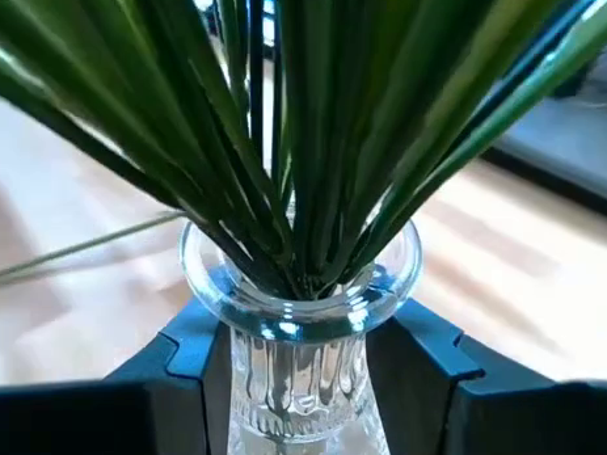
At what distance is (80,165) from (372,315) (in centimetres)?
33.0

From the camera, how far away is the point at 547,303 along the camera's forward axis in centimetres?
26.8

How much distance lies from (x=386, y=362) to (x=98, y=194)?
290mm

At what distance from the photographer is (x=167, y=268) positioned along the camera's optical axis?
0.265m

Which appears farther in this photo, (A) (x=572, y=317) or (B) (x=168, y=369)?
(A) (x=572, y=317)

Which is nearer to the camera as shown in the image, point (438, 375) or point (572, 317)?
point (438, 375)

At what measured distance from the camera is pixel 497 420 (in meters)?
0.054

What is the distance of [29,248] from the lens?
0.878 ft

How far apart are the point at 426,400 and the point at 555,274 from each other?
0.846ft

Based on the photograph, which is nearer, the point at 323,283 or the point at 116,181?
the point at 323,283

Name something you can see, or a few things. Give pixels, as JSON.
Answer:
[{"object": "clear vase", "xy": [300, 306]}]

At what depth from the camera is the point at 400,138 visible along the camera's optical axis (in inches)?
2.60

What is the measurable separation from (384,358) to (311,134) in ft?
0.161

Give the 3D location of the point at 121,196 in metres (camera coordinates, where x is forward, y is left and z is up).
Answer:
(0.315, 0.139, 0.024)

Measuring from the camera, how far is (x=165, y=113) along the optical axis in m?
0.060

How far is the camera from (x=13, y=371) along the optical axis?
0.203 metres

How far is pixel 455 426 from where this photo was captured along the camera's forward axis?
0.208 ft

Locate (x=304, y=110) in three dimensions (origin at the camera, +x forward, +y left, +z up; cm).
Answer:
(6.3, 0.0, 1.7)
